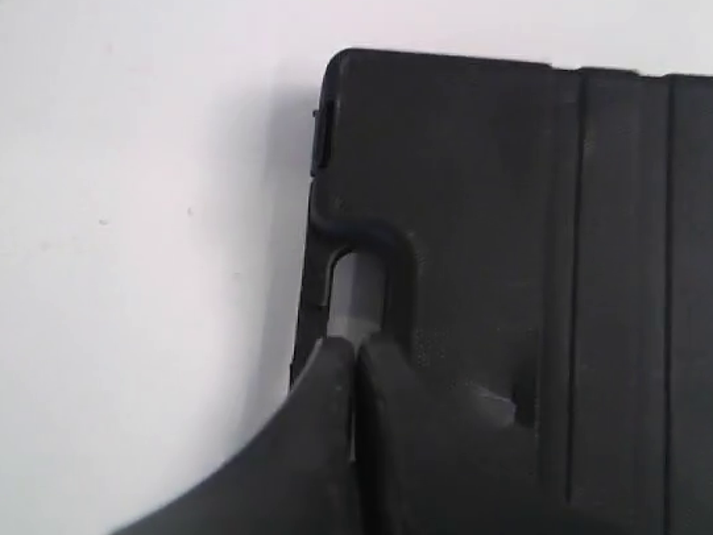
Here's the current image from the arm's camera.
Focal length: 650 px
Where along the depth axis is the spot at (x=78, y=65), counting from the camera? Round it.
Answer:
Approximately 35 centimeters.
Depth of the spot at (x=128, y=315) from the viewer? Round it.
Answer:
Approximately 33 centimeters.
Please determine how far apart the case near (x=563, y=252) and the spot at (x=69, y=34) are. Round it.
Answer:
Approximately 28 centimeters.
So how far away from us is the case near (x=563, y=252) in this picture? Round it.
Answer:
Approximately 28 centimeters.
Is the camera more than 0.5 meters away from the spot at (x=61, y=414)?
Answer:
No.
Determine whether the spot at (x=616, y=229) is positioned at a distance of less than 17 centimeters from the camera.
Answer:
No.
